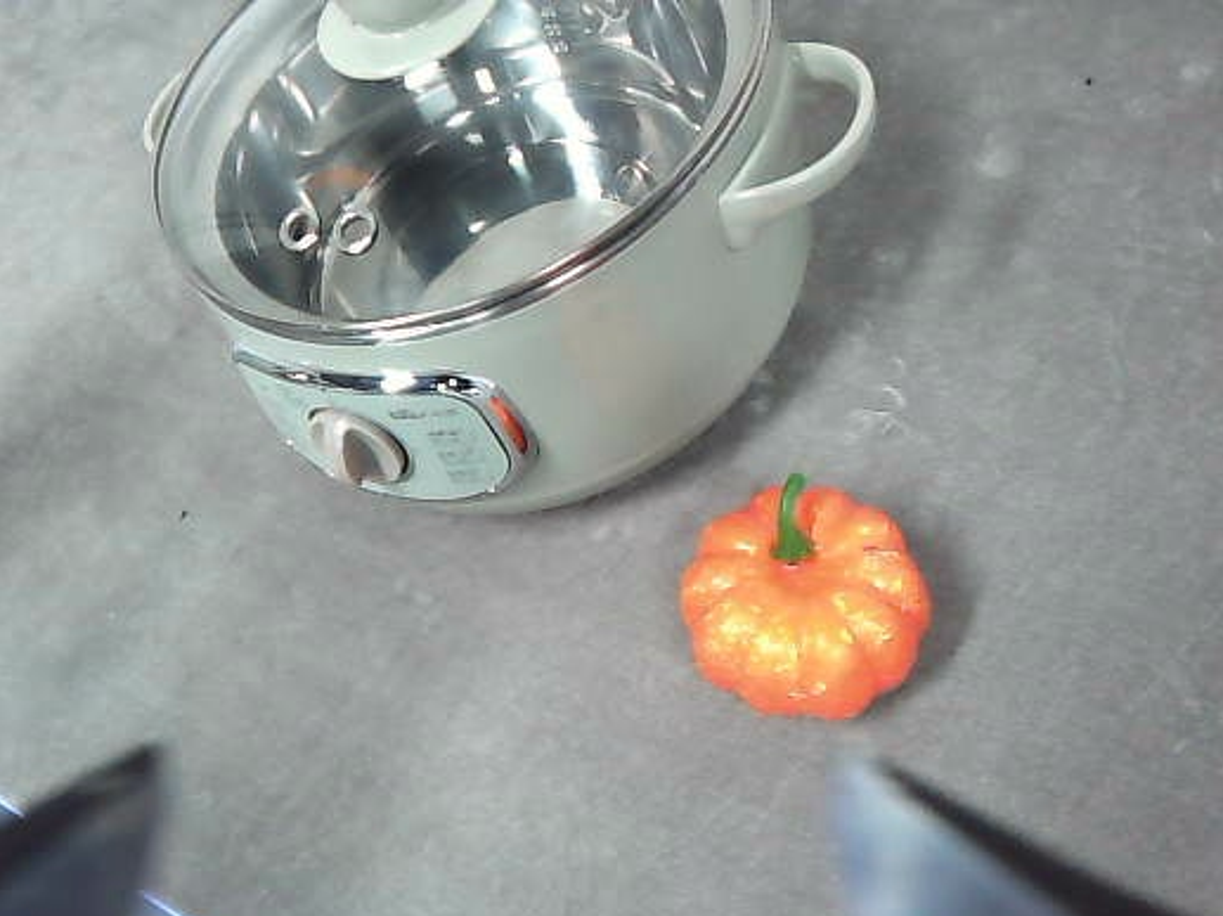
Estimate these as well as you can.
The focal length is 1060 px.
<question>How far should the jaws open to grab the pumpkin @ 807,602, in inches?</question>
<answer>3.2 in</answer>
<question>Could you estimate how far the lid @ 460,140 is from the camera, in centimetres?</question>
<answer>50.9 cm</answer>
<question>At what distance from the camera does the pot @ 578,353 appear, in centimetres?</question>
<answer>36.1 cm</answer>
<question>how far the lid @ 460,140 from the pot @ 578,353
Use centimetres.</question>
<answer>20.3 cm</answer>
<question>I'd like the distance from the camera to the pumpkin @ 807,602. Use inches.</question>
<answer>13.9 in</answer>
